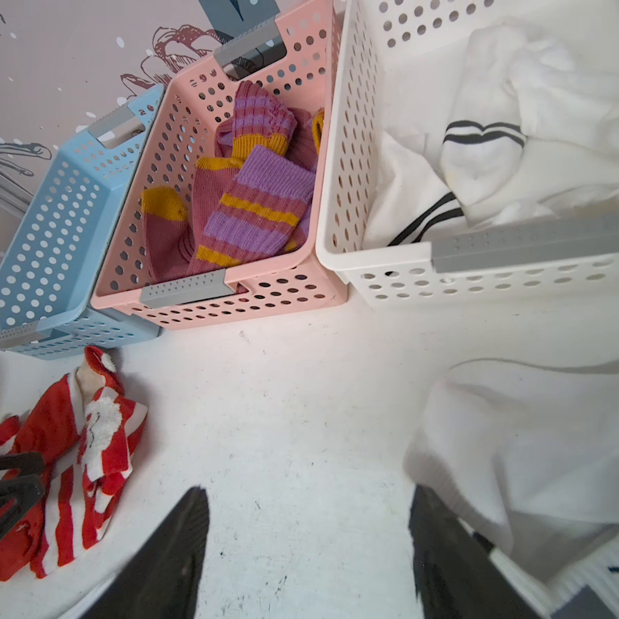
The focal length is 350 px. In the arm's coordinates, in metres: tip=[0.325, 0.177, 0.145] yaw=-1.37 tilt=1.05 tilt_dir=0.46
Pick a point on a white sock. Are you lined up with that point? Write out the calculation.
White sock: pixel (416, 211)
Going straight down, the gripper lands at: (406, 516)
Error right in the picture ≈ 0.038 m
Error up in the picture ≈ 0.185 m
Picture right, in the arm's axes = (cos(yaw), sin(yaw)) = (cos(-1.37), sin(-1.37)) = (0.199, -0.980)
Picture up, in the arm's axes = (-sin(yaw), cos(yaw)) = (0.980, 0.199)
Move = error right × picture right + error up × picture up = 0.038 × (0.199, -0.980) + 0.185 × (0.980, 0.199) = (0.189, 0.000) m
Target = tip + move = (0.325, 0.177) + (0.189, 0.000) = (0.514, 0.177) m
Length of the move = √(0.189² + 0.000²) = 0.189 m
Lined up (within 0.02 m)? 0.189 ≥ 0.02, so no
